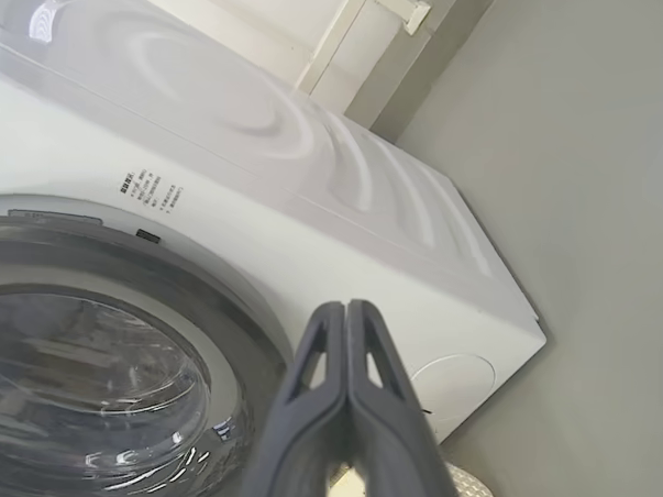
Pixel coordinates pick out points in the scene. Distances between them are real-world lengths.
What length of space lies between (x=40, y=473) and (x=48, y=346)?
0.631ft

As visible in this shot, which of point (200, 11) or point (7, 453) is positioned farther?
point (200, 11)

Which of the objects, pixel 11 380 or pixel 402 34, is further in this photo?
pixel 402 34

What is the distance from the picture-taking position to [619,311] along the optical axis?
54.9 centimetres

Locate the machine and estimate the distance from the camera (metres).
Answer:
(88, 120), 0.394 metres

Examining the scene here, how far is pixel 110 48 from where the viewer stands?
0.48m

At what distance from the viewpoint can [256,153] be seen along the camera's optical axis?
0.49 m

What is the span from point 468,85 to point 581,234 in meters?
0.49

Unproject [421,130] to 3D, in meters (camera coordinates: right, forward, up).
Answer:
(0.186, 1.114, 0.247)

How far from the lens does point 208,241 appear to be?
1.508 feet

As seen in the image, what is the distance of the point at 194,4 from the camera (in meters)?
1.10

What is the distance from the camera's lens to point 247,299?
1.532ft

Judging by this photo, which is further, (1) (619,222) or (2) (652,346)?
(1) (619,222)

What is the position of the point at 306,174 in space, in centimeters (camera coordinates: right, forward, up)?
(-2.5, 52.0, 7.3)

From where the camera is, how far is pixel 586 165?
0.67 meters

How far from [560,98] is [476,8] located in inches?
15.41

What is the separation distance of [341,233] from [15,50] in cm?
29.7

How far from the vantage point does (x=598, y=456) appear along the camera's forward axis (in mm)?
509
